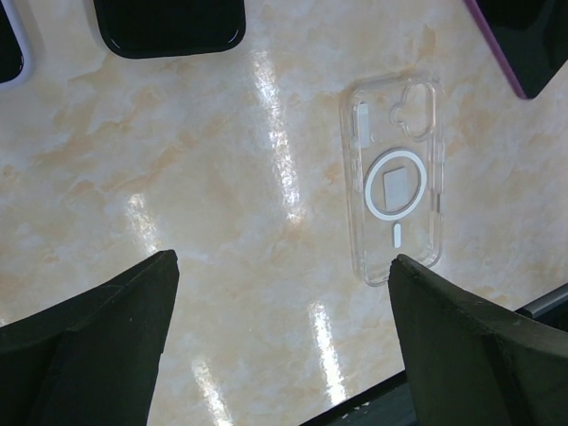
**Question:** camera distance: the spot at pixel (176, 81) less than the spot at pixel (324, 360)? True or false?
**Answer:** True.

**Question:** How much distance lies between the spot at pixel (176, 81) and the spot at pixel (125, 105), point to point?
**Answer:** Around 3.1 cm.

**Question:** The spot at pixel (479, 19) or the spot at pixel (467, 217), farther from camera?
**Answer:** The spot at pixel (467, 217).

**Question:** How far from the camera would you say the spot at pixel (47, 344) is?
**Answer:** Around 7.0 cm.

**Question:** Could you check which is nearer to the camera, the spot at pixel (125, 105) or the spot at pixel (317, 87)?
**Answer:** The spot at pixel (125, 105).

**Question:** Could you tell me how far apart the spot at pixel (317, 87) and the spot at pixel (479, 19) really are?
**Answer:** Around 13.7 cm.

